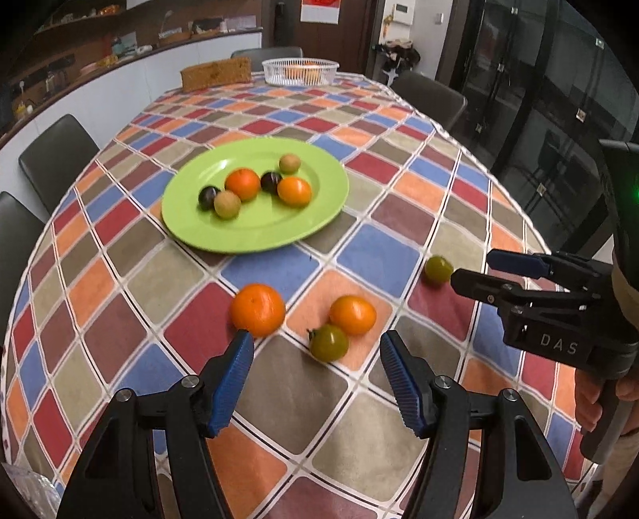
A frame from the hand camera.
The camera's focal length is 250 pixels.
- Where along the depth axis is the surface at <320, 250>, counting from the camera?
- 23.4cm
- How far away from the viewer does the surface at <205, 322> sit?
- 18.3cm
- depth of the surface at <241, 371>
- 9.7cm
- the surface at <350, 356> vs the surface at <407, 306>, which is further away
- the surface at <407, 306>
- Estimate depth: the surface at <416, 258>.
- 23.8cm
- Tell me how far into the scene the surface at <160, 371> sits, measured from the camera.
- 15.4cm
